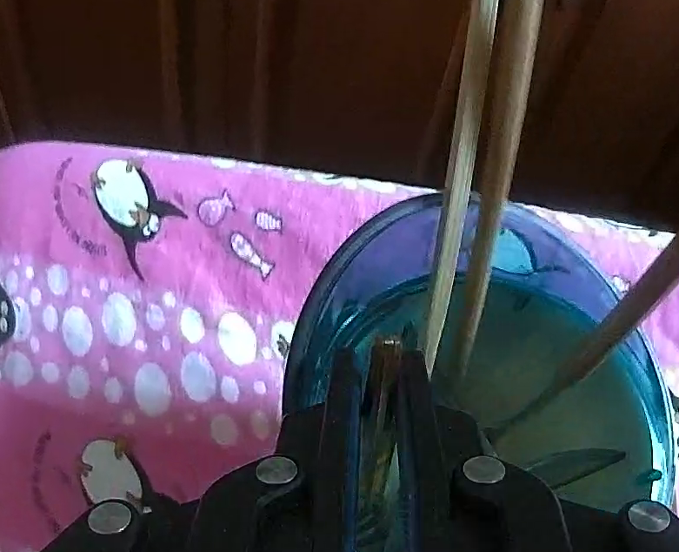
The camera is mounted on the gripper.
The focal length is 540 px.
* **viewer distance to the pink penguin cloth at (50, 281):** 242mm.
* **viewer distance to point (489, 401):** 177mm.
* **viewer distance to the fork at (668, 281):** 123mm.
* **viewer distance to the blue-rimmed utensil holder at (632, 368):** 152mm.
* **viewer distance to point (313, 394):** 125mm.
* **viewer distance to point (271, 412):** 241mm.
